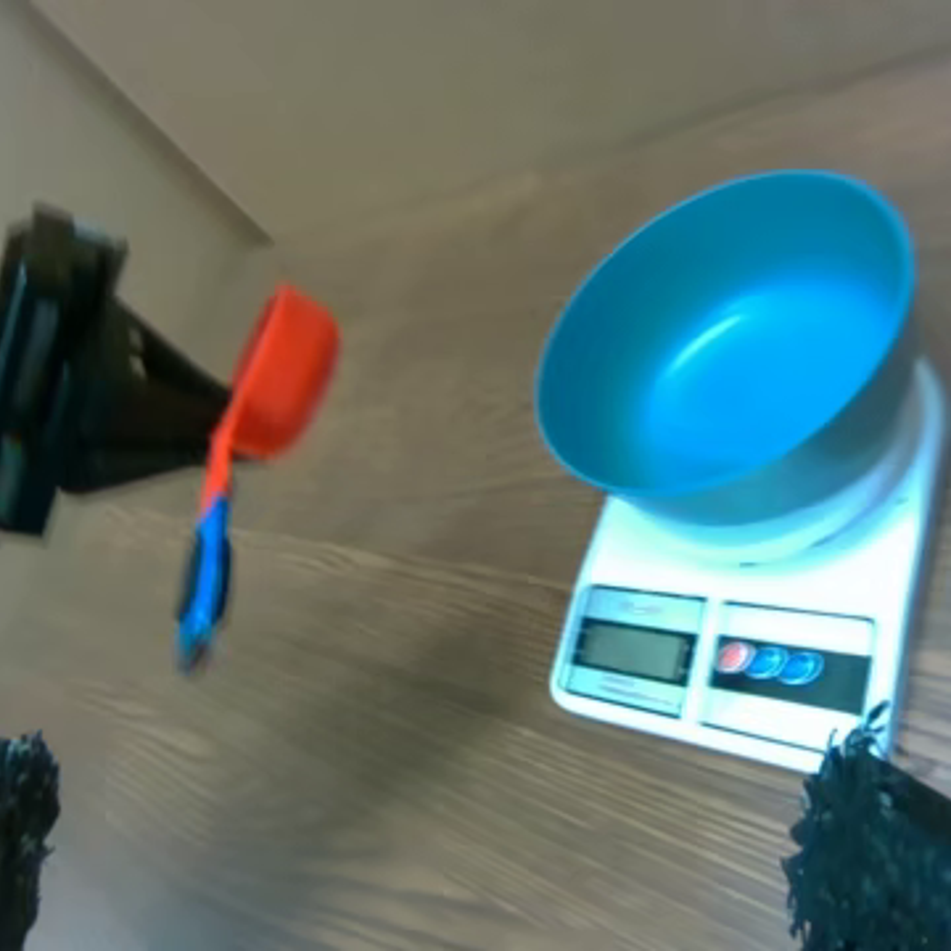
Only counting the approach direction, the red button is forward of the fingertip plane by 22.8 cm.
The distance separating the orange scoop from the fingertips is 21.3 cm.
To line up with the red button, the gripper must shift right.
